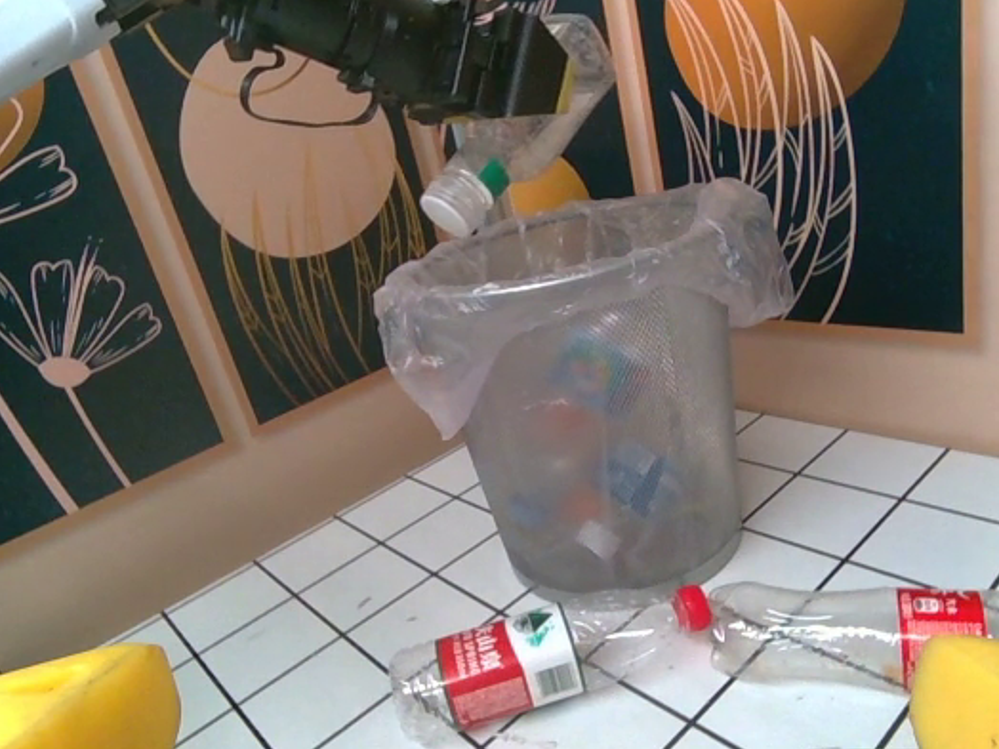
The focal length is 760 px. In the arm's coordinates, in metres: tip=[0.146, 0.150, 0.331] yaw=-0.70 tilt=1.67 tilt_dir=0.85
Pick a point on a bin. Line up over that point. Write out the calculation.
Bin: pixel (561, 336)
Where the gripper would land: below the image
Error right in the image ≈ 0.002 m
Error up in the image ≈ 0.394 m
Image right, in the arm's axes = (cos(yaw), sin(yaw)) = (cos(-0.70), sin(-0.70)) = (0.765, -0.644)
Image up, in the arm's axes = (-sin(yaw), cos(yaw)) = (0.644, 0.765)
Move = error right * image right + error up * image up = 0.002 * (0.765, -0.644) + 0.394 * (0.644, 0.765) = (0.255, 0.300) m
New position = tip + move = (0.146, 0.150) + (0.255, 0.300) = (0.401, 0.450) m
Length of the move = sqrt(0.255^2 + 0.300^2) = 0.394 m
Lined up before the move (within 0.02 m)? 0.394 >= 0.02, so no
